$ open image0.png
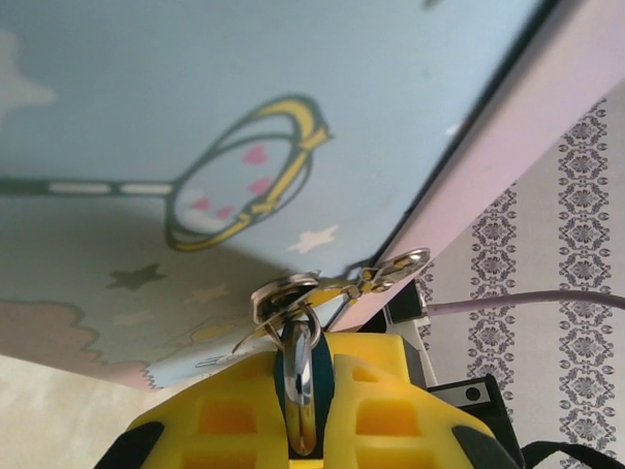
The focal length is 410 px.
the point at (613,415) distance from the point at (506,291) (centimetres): 22.3
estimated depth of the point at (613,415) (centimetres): 60.2
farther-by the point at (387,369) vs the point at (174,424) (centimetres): 6.0
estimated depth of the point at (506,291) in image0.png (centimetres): 68.3
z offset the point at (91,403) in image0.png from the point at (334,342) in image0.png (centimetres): 5.9
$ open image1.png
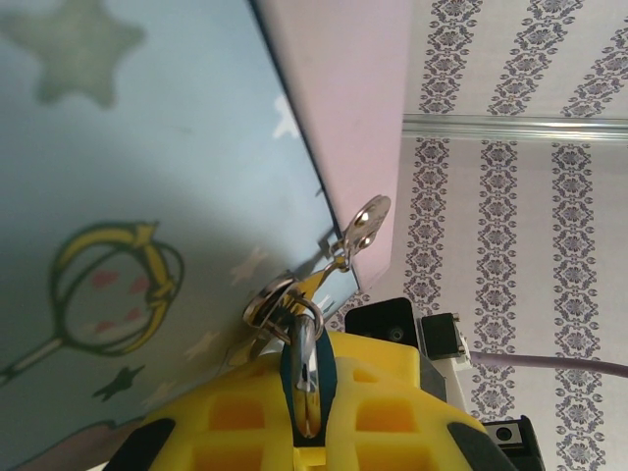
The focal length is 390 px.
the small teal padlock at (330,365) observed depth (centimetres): 8.3
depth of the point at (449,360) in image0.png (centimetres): 68.9
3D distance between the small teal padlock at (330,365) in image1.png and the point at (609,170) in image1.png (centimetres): 89.7
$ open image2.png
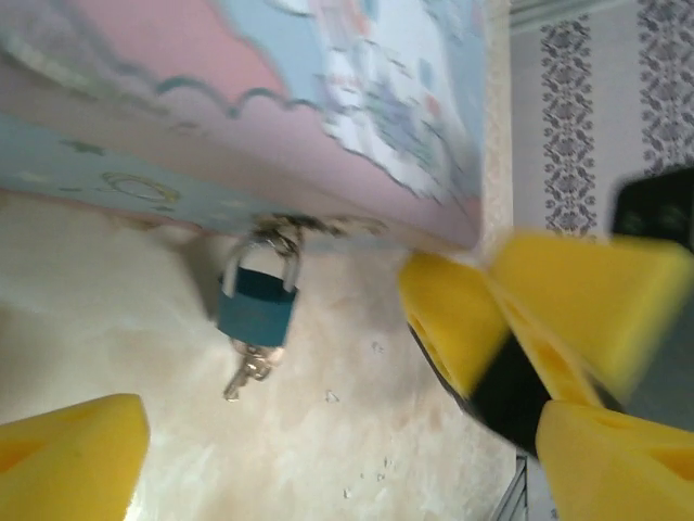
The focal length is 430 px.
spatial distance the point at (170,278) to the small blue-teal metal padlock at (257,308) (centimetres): 2.9
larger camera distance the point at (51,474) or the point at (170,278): point at (170,278)
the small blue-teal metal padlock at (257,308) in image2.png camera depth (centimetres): 13.4
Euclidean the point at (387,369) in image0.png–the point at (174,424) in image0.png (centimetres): 7.5
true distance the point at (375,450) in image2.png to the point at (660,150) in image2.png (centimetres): 63.4
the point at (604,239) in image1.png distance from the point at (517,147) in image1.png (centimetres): 24.0
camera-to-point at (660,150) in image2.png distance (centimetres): 61.0
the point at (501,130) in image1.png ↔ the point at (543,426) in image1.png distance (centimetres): 56.3
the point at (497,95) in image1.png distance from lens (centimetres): 73.7
